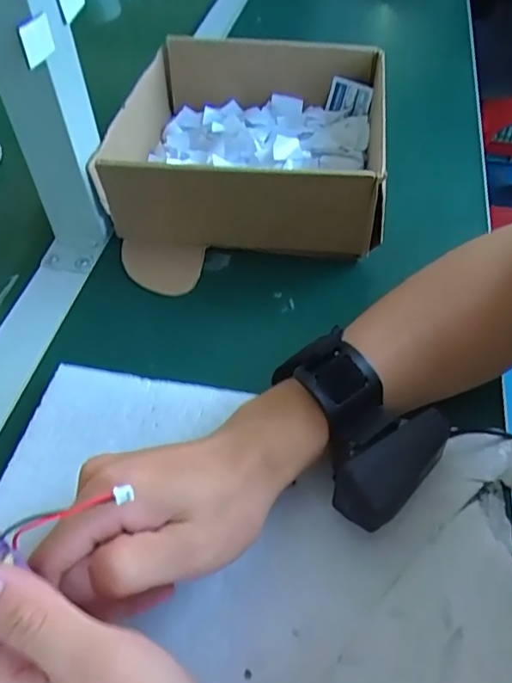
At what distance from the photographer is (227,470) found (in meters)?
0.24

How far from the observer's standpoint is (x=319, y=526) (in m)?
0.28

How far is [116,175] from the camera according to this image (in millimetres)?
387

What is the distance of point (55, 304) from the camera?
1.312ft

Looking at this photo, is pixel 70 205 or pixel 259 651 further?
pixel 70 205

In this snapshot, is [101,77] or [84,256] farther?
[101,77]

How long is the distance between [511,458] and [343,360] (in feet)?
0.40

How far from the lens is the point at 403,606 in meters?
0.26

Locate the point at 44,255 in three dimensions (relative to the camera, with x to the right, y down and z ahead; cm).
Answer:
(-16.5, -6.6, 43.2)

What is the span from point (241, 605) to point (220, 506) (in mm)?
63

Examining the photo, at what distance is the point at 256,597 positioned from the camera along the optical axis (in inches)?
10.27

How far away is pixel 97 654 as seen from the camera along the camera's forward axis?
172 mm

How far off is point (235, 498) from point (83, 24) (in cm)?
97.0

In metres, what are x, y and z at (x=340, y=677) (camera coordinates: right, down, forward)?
(0.037, 0.148, 0.241)

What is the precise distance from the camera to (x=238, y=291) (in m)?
0.41

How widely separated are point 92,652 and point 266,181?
296 mm

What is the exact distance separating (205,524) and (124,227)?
0.891 feet

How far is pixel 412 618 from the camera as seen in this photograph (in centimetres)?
25.3

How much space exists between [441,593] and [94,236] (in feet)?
1.13

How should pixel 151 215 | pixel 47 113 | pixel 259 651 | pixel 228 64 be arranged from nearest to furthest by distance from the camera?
pixel 259 651
pixel 47 113
pixel 151 215
pixel 228 64

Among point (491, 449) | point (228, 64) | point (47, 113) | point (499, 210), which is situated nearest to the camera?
point (491, 449)

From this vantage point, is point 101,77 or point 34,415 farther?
point 101,77

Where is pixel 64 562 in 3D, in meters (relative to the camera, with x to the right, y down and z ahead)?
(-0.074, 0.085, 0.213)
